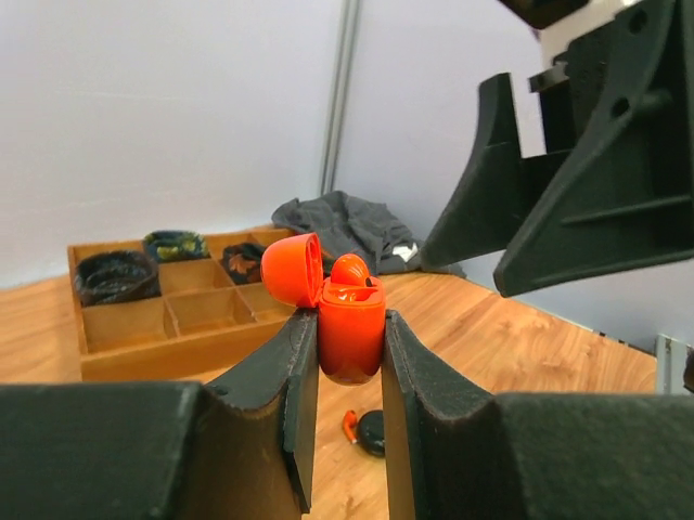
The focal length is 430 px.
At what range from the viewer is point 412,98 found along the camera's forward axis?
2.801 feet

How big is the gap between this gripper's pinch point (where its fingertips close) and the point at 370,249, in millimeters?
603

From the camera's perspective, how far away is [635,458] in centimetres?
3.1

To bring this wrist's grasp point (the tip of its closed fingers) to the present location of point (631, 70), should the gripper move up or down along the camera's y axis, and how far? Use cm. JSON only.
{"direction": "up", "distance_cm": 9.0}

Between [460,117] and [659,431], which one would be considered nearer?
[659,431]

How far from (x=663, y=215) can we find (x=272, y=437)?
18.0 cm

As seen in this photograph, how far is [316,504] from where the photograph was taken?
1.110ft

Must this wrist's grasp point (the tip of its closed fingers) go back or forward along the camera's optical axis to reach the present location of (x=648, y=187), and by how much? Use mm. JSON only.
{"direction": "forward", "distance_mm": 19}

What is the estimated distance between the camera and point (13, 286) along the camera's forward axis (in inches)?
22.31

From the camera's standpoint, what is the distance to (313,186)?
1006mm

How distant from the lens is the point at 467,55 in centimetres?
77.2

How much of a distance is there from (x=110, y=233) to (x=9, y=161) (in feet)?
0.53

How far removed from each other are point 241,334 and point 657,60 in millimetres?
412

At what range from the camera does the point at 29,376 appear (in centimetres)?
41.0

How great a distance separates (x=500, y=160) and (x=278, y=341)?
0.19 meters

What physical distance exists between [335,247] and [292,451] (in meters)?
0.65

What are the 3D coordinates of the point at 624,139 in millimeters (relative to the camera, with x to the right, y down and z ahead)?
(105, -48, 163)

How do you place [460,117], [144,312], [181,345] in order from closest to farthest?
[181,345] → [144,312] → [460,117]

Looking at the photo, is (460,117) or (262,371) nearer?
(262,371)

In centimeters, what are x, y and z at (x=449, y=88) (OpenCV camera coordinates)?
(18.3, -33.6, 80.6)

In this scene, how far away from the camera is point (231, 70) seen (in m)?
0.72

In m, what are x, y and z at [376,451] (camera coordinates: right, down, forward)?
(0.021, 0.170, 0.383)

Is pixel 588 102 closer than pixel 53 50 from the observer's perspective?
Yes

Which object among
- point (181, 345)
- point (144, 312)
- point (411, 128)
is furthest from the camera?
point (411, 128)

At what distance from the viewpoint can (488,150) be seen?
241 mm

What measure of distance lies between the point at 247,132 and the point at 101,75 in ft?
0.89

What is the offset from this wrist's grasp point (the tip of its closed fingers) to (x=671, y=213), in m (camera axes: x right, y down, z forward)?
(0.127, -0.038, 0.017)
